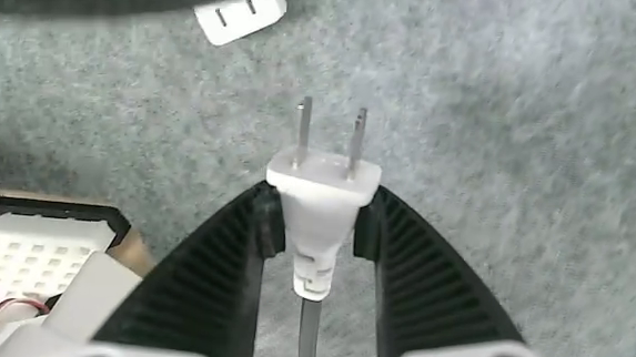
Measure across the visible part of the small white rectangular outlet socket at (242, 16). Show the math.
Real span ≈ 3.3 cm
Edges: (201, 27), (286, 6)
Apparent span = √((286 − 201)² + (27 − 6)²) = 88 px
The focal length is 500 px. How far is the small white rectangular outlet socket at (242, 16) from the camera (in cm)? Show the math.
Depth = focal length × real span / apparent span = 500 × 3.3 / 88 = 18.8 cm
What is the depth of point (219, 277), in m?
0.096
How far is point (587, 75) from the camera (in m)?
0.225
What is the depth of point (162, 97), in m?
0.224
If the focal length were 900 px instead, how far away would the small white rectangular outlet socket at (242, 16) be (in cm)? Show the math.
Depth = focal length × real span / apparent span = 900 × 3.3 / 88 = 33.8 cm
